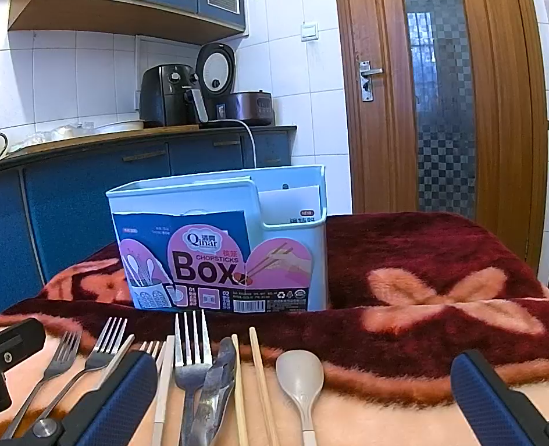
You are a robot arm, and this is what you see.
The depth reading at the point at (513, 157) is 46.9 in.
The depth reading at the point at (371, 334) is 9.1 in.
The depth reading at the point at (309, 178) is 12.4 in.
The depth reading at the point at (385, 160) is 57.5 in.
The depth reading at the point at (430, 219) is 20.0 in.
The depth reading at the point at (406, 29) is 50.0 in.
